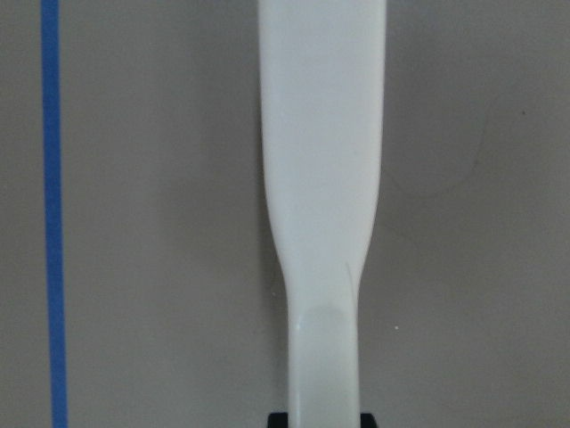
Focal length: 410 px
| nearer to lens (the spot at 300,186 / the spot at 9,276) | spot at 300,186 |
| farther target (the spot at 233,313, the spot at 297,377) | spot at 233,313 |
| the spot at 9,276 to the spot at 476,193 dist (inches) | 10.7 |
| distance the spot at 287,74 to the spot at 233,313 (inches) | 5.5 |
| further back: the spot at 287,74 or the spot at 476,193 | spot at 476,193 |
